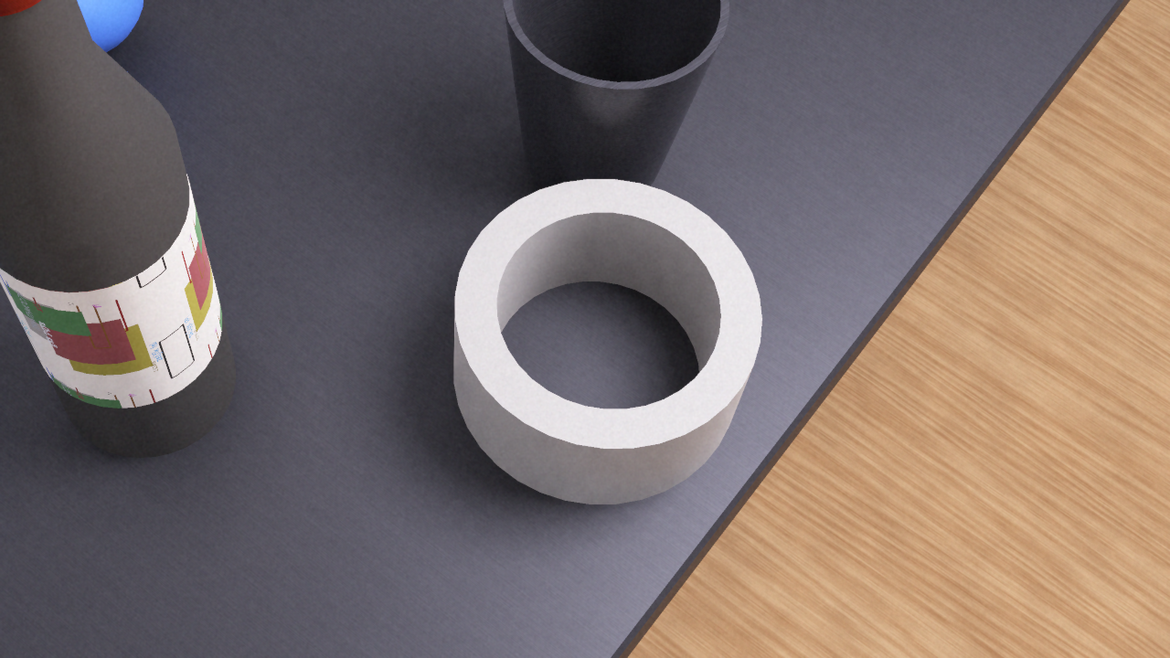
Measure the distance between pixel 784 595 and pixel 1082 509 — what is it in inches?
11.04

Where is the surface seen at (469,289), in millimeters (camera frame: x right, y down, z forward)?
(-39, -13, 512)

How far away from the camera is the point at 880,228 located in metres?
0.60

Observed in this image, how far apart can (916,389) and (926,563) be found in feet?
0.54

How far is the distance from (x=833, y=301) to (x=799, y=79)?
0.343 ft

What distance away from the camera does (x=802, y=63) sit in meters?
0.63

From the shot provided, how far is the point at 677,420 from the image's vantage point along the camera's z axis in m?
0.49

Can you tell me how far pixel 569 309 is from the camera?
0.57 metres

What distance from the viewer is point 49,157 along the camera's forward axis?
0.38m

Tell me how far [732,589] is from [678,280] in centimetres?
75.3

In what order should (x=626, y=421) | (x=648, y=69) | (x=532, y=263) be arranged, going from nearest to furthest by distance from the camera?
(x=626, y=421)
(x=532, y=263)
(x=648, y=69)

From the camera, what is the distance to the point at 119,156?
0.40m

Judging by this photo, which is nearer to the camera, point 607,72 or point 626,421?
point 626,421

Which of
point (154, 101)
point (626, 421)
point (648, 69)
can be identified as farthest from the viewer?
point (648, 69)

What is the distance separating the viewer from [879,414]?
134.8 cm

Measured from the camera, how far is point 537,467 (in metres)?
0.51

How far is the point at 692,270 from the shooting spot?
1.756 feet

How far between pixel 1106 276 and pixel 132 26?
3.553 ft

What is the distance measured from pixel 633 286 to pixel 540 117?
0.245ft

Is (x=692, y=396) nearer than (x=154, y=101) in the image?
No

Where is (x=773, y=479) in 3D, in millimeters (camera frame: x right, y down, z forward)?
(162, 129, 1309)

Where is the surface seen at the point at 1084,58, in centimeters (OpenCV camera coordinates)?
(22.1, -12.0, 67.4)
